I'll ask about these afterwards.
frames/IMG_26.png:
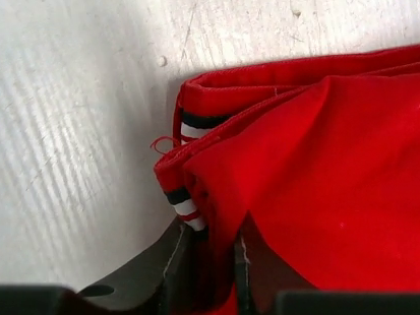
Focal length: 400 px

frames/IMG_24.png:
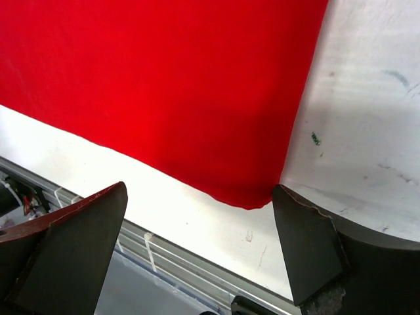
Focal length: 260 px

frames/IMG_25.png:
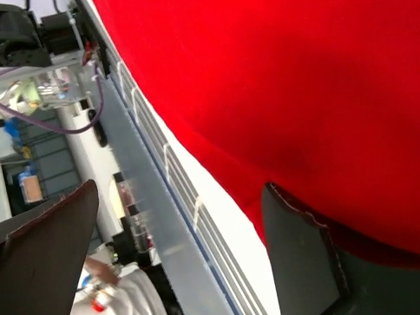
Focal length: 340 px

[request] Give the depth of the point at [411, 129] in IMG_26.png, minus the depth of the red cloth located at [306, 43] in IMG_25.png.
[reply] 3.3 centimetres.
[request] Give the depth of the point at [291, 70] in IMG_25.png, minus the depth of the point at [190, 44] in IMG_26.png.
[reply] -3.7 centimetres.
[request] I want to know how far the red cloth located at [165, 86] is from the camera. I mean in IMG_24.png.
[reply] 16.2 centimetres.
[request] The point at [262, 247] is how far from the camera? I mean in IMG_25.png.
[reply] 20.6 centimetres.
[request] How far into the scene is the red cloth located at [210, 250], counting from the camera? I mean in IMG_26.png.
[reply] 12.0 centimetres.
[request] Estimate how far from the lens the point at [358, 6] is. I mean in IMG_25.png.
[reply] 8.4 centimetres.
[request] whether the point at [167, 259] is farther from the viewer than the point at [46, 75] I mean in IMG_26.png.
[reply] No.
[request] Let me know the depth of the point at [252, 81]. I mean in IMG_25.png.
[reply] 13.5 centimetres.
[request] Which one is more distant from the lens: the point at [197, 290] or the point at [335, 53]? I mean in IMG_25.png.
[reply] The point at [197, 290].
